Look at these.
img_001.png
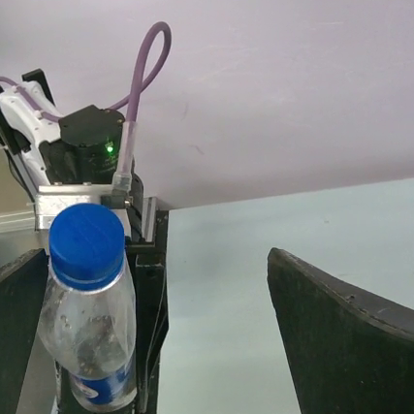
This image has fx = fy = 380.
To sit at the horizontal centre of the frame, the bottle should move right.
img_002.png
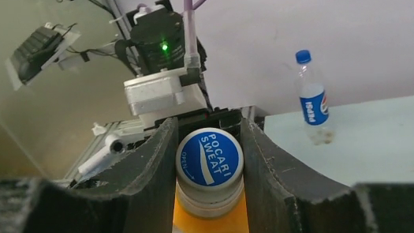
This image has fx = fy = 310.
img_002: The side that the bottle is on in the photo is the right.
